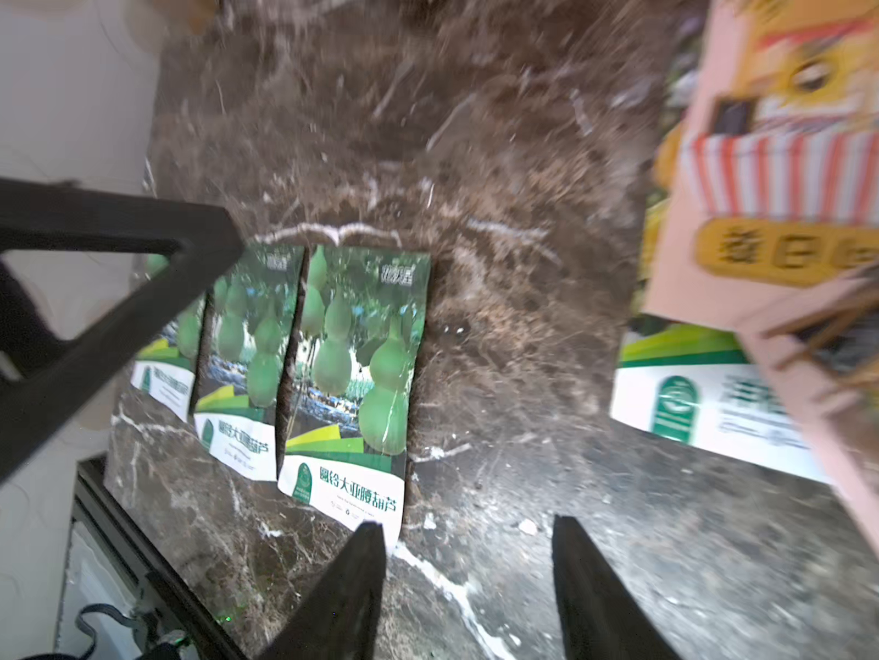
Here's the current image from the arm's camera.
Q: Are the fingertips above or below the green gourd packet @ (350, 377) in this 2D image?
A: In the 2D image, the fingertips are below the green gourd packet @ (350, 377).
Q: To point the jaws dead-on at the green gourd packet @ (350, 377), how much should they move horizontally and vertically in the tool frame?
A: Aligning the claw with the green gourd packet @ (350, 377) in gripper coordinates takes 80 millimeters left and 52 millimeters down.
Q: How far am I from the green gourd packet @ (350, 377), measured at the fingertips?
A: The gap between the jaw tips and the green gourd packet @ (350, 377) is about 175 millimeters.
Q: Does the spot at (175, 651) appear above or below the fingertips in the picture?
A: The spot at (175, 651) appears below the fingertips in the picture.
